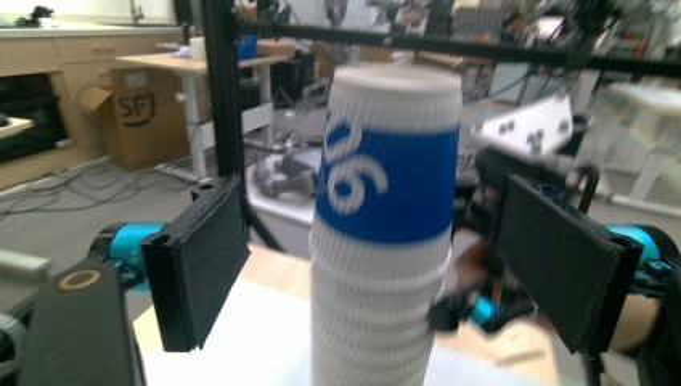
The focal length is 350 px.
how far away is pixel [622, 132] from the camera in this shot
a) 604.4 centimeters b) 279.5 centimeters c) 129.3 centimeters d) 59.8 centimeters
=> b) 279.5 centimeters
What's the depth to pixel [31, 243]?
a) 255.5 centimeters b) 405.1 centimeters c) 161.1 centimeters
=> c) 161.1 centimeters
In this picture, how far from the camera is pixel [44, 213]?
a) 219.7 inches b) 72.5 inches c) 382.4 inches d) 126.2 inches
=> b) 72.5 inches
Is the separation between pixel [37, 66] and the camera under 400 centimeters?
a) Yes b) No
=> a) Yes
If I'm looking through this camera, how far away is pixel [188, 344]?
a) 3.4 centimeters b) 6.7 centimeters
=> b) 6.7 centimeters
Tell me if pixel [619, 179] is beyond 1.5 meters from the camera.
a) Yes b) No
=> a) Yes
